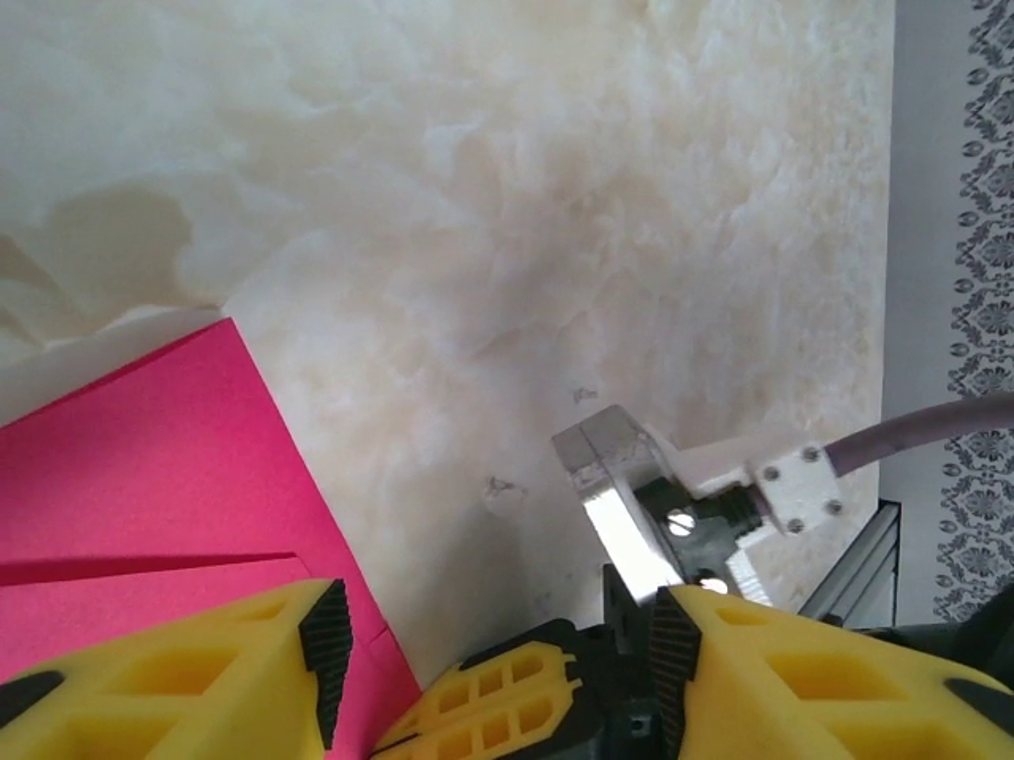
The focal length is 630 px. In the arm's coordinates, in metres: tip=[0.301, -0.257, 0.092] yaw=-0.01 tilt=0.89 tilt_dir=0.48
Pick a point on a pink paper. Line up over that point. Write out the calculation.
Pink paper: at (144, 477)
Where the gripper would land: (255, 510)
Gap right in the image: about -0.024 m
Gap up in the image: about 0.011 m
Image right, in the arm's axes = (cos(yaw), sin(yaw)) = (cos(-0.01), sin(-0.01)) = (1.000, -0.010)
Image up, in the arm's axes = (-sin(yaw), cos(yaw)) = (0.010, 1.000)
Move = gap right * image right + gap up * image up = -0.024 * (1.000, -0.010) + 0.011 * (0.010, 1.000) = (-0.024, 0.011) m
New position = tip + move = (0.301, -0.257) + (-0.024, 0.011) = (0.277, -0.246) m
Length of the move = sqrt((-0.024)^2 + 0.011^2) = 0.026 m
Already lined up (within 0.02 m)? 0.026 >= 0.02, so no
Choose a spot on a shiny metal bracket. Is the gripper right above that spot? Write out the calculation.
Shiny metal bracket: at (618, 477)
Where the gripper would land: (255, 510)
Gap right in the image: about 0.055 m
Gap up in the image: about 0.010 m
Image right, in the arm's axes = (cos(yaw), sin(yaw)) = (cos(-0.01), sin(-0.01)) = (1.000, -0.010)
Image up, in the arm's axes = (-sin(yaw), cos(yaw)) = (0.010, 1.000)
Move = gap right * image right + gap up * image up = 0.055 * (1.000, -0.010) + 0.010 * (0.010, 1.000) = (0.055, 0.009) m
New position = tip + move = (0.301, -0.257) + (0.055, 0.009) = (0.356, -0.248) m
Length of the move = sqrt(0.055^2 + 0.009^2) = 0.056 m
Lined up (within 0.02 m)? 0.056 >= 0.02, so no
